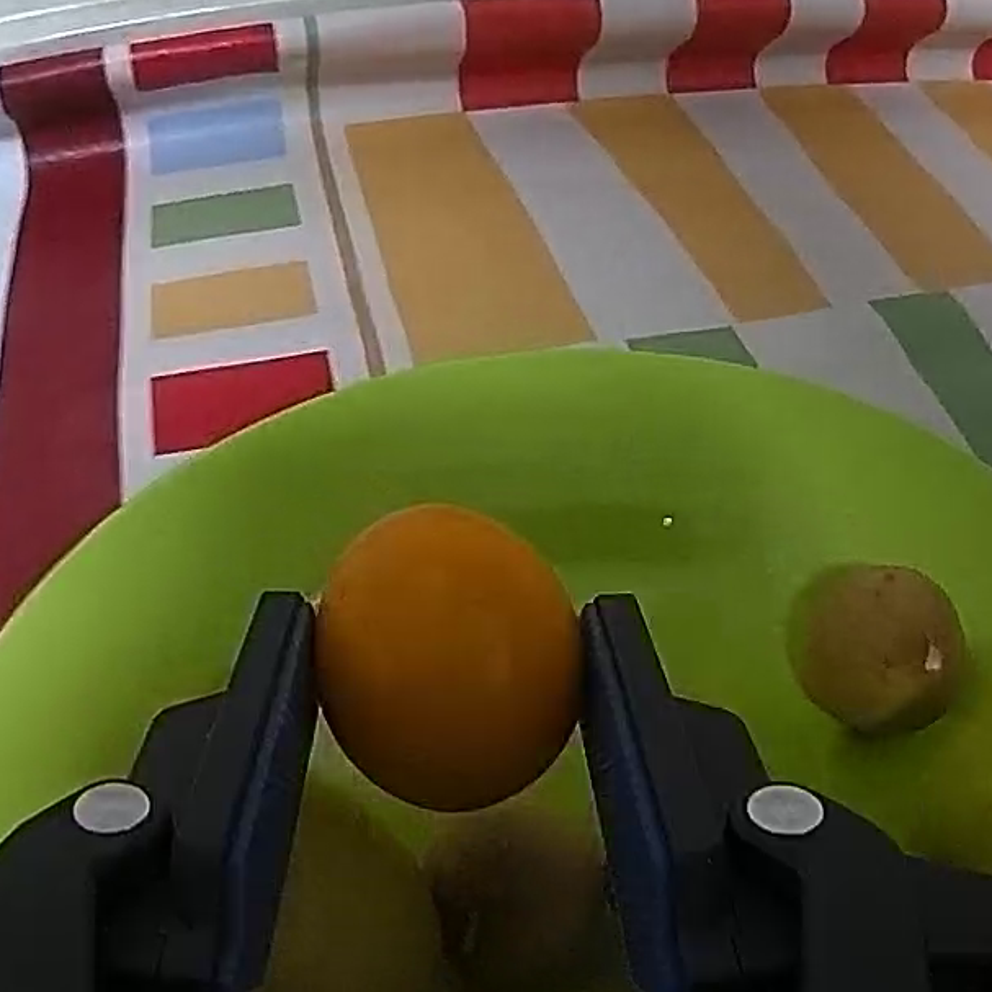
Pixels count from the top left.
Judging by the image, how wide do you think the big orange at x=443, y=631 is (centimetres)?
3.0
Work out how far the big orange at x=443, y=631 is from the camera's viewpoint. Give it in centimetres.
10.7
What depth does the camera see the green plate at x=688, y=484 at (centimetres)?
18.6
